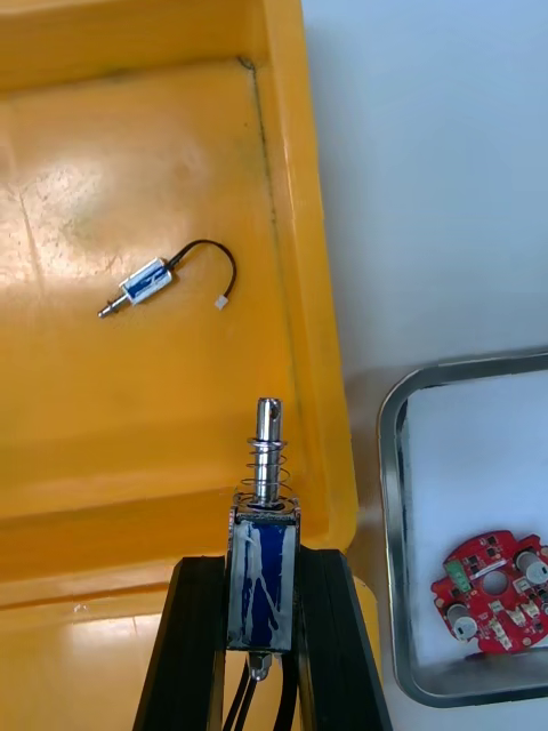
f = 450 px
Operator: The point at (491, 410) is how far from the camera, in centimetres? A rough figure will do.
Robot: 30
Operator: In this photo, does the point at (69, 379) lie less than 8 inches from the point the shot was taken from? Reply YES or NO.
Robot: NO
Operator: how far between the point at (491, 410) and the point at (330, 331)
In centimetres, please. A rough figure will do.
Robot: 15
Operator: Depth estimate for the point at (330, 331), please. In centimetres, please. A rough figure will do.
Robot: 23
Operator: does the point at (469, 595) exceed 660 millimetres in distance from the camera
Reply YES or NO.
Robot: NO
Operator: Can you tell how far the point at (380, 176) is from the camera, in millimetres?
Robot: 275
